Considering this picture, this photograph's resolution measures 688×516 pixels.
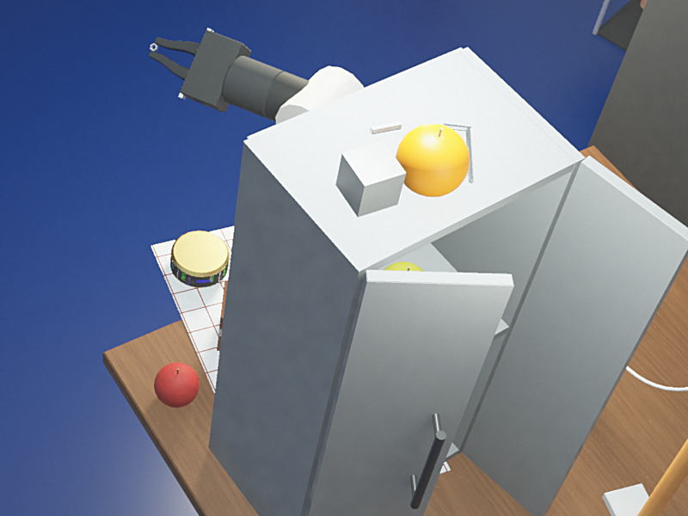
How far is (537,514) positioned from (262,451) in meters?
0.40

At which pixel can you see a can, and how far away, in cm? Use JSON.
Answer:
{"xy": [199, 259], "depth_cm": 183.6}

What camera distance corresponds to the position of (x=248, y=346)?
1.43m

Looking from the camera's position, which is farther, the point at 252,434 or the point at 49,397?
the point at 49,397

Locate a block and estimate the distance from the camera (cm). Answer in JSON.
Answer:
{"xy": [370, 179], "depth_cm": 117.2}

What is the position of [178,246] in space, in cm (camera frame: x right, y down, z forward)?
(-23.9, -1.7, 184.5)

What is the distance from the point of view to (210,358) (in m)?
1.77

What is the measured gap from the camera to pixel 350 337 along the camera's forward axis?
1.24m

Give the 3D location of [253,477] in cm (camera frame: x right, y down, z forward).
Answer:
(-11.3, 27.4, 159.1)

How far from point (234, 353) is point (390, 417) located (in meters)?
0.23

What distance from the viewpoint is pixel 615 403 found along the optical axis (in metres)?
1.82

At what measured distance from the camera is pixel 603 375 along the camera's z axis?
56.55 inches

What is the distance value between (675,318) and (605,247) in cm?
66.2

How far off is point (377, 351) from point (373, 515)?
339mm

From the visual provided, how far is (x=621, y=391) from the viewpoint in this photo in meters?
1.84

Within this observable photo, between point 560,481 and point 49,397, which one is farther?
point 49,397

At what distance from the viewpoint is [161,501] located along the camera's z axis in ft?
7.72

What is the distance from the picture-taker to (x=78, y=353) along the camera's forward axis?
2.53 meters

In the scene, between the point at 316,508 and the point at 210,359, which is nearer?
the point at 316,508
